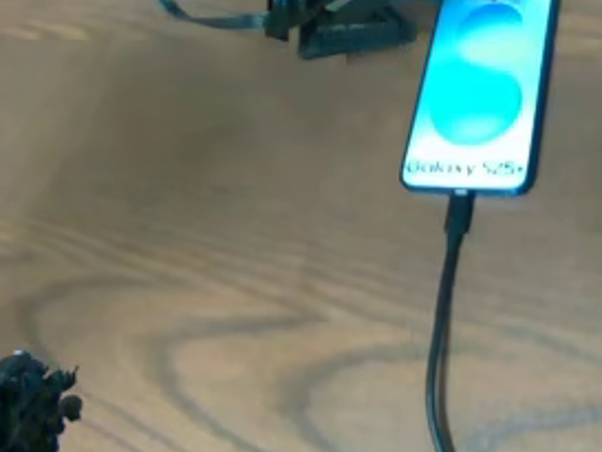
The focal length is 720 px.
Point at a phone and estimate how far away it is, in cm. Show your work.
Position in the image: (479, 111)
Endpoints: (424, 72), (544, 89)
Size in the image = √((544 - 424)² + (89 - 72)²) = 121 px
Actual size ≈ 7.4 cm
Depth = focal length × actual size / size in the image = 720 × 7.4 / 121 = 44.0 cm
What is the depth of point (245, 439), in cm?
36.4
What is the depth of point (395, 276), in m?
0.38
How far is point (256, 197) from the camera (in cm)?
44.0
